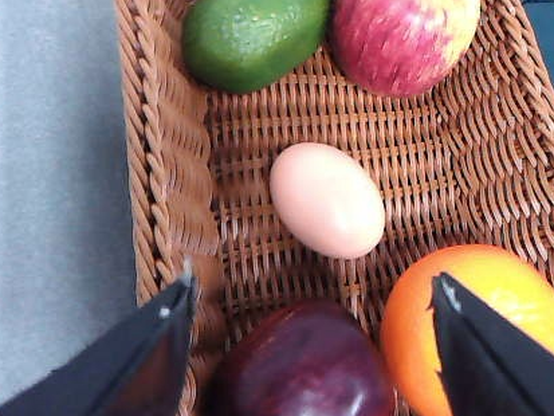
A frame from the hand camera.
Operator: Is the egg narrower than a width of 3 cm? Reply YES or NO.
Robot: NO.
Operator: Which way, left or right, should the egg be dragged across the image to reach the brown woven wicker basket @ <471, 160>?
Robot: right
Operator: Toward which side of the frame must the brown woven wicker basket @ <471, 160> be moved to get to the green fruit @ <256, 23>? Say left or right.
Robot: left
